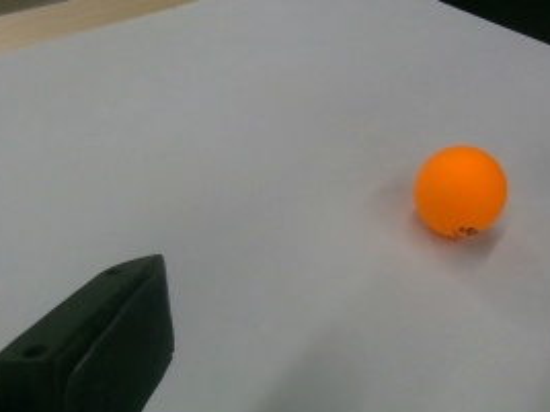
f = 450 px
[request] How wide is the loose orange ball seen at 460,191 from the gripper's point of view? Tell me briefly.
[reply] 39 millimeters
[request] What's the depth of the loose orange ball seen at 460,191 in this frame? Answer in a sentence.
[reply] I'd estimate 180 millimeters.
